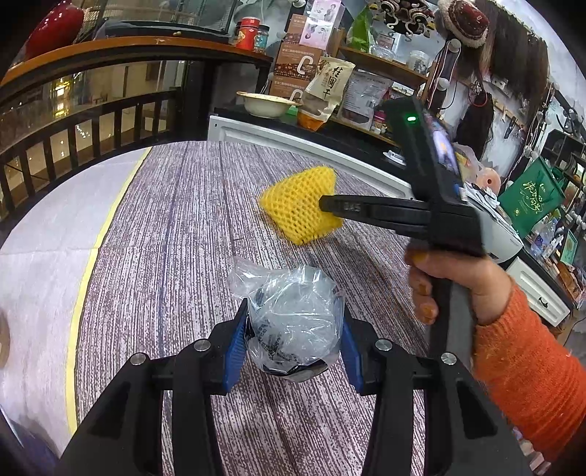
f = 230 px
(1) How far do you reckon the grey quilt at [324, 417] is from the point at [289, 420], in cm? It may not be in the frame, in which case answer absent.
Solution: absent
